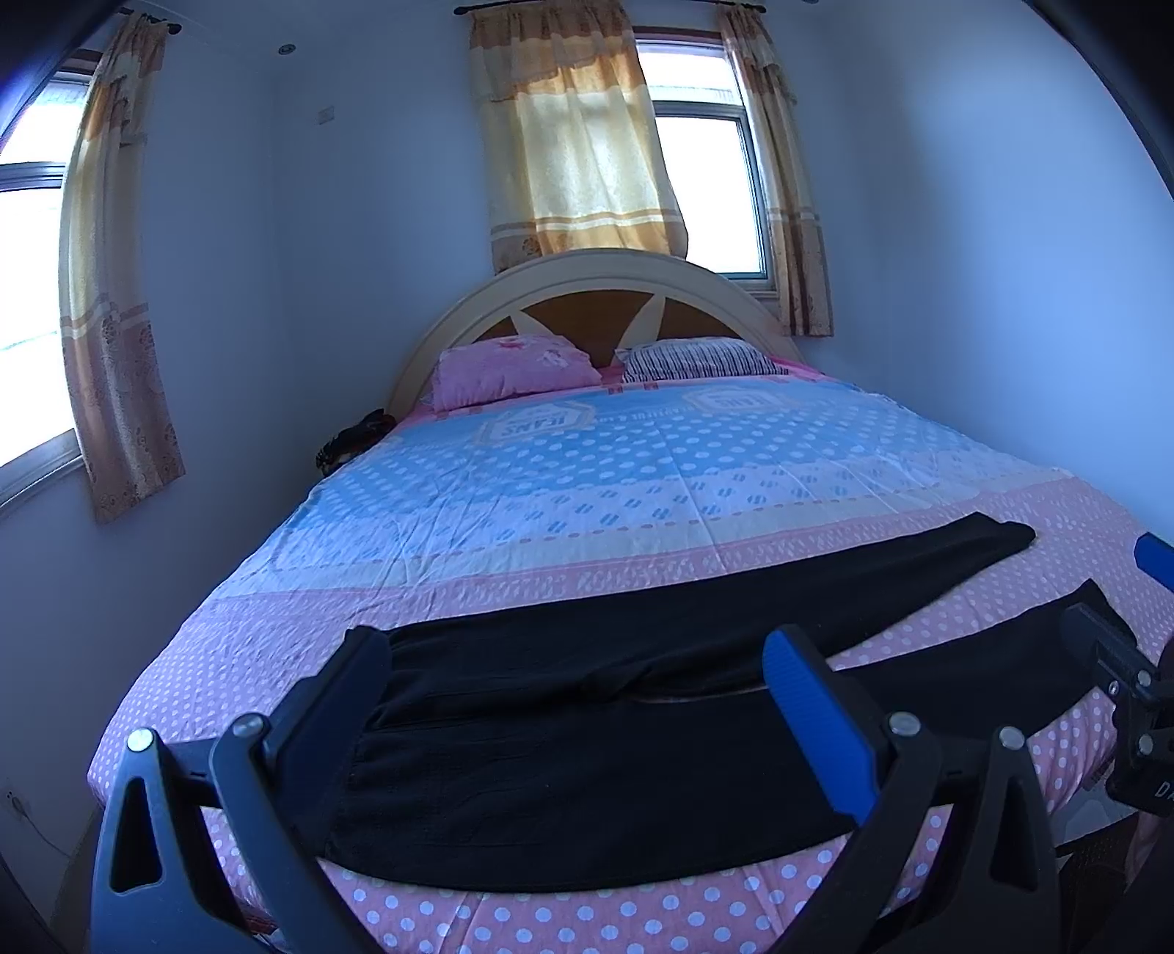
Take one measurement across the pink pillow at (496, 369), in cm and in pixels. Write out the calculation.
Physical size: about 57.1 cm
Opposite edges: (432, 380), (586, 354)
Size in the image = sqrt((586 - 432)^2 + (380 - 354)^2) = 156 px
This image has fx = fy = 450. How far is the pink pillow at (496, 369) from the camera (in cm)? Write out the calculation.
Distance from the camera = focal length * physical size / size in the image = 450 * 57.1 / 156 = 164.7 cm
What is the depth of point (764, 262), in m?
1.812
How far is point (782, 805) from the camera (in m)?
0.221
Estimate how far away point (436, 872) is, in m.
0.207
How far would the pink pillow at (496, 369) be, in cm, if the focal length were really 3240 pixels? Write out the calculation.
Distance from the camera = focal length * physical size / size in the image = 3240 * 57.1 / 156 = 1185.9 cm
